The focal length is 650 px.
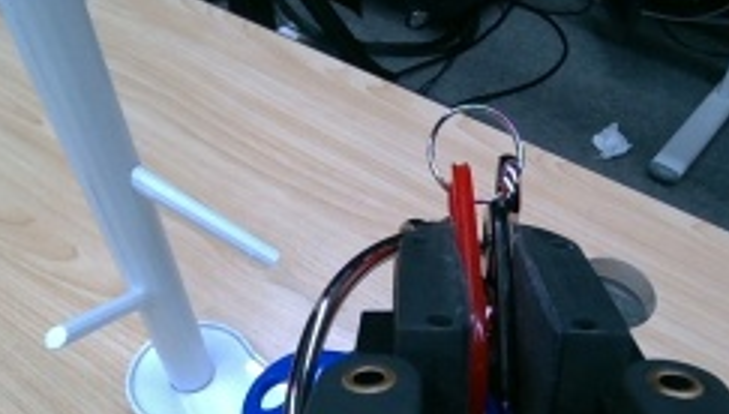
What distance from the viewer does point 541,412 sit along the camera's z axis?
79mm

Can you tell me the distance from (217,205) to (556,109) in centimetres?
121.1

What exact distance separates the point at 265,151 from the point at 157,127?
0.260ft

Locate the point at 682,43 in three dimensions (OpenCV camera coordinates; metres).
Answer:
(0.815, -0.420, 1.628)

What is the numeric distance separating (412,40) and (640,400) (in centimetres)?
166.0

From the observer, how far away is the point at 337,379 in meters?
0.07

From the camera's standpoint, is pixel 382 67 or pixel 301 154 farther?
pixel 382 67

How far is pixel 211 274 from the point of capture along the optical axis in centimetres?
36.6

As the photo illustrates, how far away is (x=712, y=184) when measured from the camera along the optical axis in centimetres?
127.4

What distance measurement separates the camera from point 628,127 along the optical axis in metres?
1.42

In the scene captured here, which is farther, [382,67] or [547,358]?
[382,67]

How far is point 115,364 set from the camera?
327 mm

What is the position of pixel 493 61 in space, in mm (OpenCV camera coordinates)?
(319, -355, 1604)

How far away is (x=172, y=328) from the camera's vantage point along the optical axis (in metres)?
0.27

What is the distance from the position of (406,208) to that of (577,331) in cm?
32.0

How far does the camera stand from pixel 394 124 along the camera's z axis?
0.45 m

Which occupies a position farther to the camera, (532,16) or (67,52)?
(532,16)

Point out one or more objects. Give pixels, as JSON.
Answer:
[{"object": "red key tag", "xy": [463, 217]}, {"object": "small metal ring", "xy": [475, 136]}]
